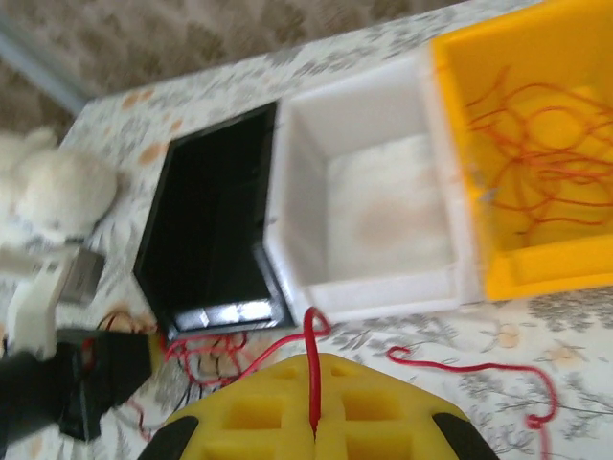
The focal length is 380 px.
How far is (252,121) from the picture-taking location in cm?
32.2

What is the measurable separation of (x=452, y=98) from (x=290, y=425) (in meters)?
0.22

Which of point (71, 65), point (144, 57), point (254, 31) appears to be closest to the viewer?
point (254, 31)

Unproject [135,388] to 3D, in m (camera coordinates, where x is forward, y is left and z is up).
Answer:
(0.291, 0.136, -0.125)

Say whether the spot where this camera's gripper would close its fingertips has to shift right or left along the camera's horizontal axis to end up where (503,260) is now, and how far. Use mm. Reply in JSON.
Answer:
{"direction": "right", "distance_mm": 105}

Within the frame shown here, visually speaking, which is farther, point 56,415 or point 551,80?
point 551,80

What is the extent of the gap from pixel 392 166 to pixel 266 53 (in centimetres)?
32.9

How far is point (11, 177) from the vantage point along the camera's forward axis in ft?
1.35

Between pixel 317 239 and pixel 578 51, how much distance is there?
22.7cm

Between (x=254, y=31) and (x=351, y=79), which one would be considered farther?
(x=254, y=31)

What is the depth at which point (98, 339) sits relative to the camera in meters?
0.26

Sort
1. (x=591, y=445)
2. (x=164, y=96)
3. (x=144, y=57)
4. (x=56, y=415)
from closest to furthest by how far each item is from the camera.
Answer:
(x=591, y=445) < (x=56, y=415) < (x=164, y=96) < (x=144, y=57)

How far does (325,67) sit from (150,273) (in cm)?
30.4

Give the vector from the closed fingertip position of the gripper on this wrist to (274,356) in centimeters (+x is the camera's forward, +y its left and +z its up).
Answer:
(19.7, 2.8, -6.2)

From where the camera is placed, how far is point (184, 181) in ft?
1.15

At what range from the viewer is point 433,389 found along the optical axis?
0.23 m

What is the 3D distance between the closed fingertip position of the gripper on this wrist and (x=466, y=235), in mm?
144

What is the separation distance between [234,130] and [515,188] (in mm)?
233

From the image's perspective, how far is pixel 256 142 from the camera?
343 millimetres

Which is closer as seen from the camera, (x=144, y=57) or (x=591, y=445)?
(x=591, y=445)

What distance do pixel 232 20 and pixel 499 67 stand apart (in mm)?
386

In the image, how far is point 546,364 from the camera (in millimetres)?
214

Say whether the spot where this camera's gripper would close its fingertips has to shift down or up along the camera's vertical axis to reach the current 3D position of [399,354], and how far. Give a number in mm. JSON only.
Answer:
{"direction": "down", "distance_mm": 48}

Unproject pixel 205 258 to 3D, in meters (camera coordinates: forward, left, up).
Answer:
(0.356, 0.099, -0.027)

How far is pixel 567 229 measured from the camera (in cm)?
23.9

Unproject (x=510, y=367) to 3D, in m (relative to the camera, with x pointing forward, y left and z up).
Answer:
(0.220, -0.120, -0.082)

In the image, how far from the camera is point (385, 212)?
0.31m
